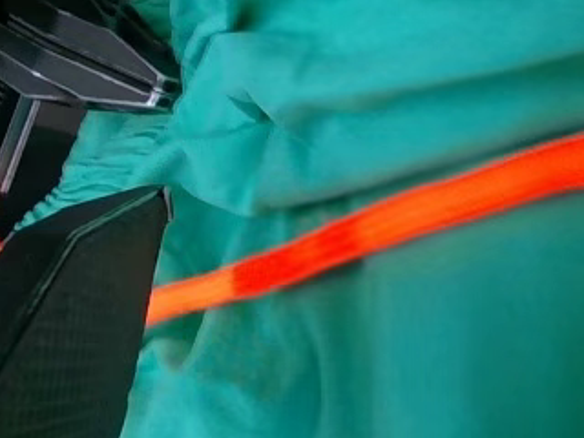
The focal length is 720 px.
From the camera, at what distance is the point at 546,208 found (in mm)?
83

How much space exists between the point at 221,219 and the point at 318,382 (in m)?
0.044

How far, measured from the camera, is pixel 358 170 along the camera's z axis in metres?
0.109

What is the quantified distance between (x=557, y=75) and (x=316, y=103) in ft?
0.137

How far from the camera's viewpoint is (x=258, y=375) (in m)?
0.124

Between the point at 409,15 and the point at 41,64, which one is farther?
the point at 41,64

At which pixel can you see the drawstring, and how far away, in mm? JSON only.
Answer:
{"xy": [497, 183], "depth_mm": 85}

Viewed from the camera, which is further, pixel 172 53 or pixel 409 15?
pixel 172 53

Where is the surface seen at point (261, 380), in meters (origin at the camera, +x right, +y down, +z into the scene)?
(-0.005, 0.026, 0.124)

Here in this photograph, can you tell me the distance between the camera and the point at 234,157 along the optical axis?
0.136 meters

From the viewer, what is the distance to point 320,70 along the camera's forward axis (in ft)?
0.374

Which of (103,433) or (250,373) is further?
(250,373)

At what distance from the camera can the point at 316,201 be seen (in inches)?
4.71

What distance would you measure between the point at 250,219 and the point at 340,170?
1.11 inches

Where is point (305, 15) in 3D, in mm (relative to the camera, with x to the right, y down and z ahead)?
(2, -36, 124)

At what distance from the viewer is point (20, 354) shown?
0.219 ft

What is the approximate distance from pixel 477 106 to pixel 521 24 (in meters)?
0.012

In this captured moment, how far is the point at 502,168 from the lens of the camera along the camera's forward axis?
0.279 feet
